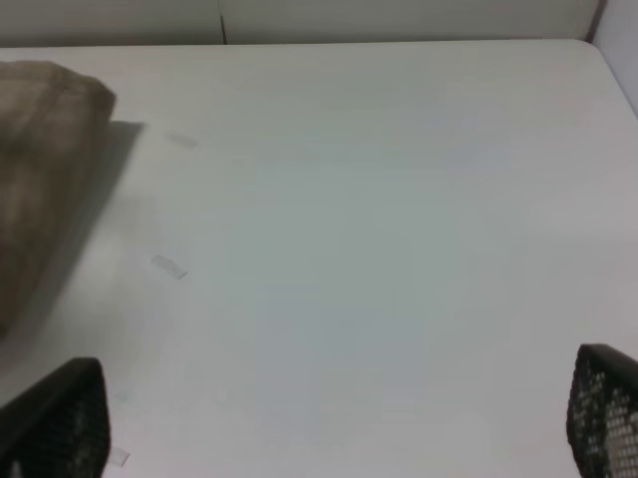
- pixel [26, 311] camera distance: 44.6cm.
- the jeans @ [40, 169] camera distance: 45.5cm.
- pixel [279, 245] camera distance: 48.5cm.
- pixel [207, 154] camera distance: 55.2cm.
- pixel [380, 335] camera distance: 43.2cm.
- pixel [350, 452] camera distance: 37.9cm.
